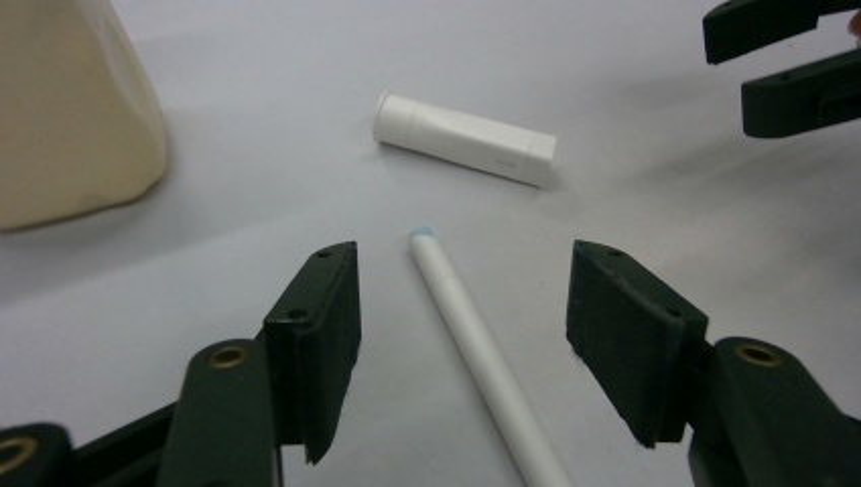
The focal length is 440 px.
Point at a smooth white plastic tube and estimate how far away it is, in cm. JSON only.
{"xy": [531, 449], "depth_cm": 13.7}
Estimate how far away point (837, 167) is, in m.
0.243
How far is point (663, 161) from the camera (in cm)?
23.9
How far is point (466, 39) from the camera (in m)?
0.309
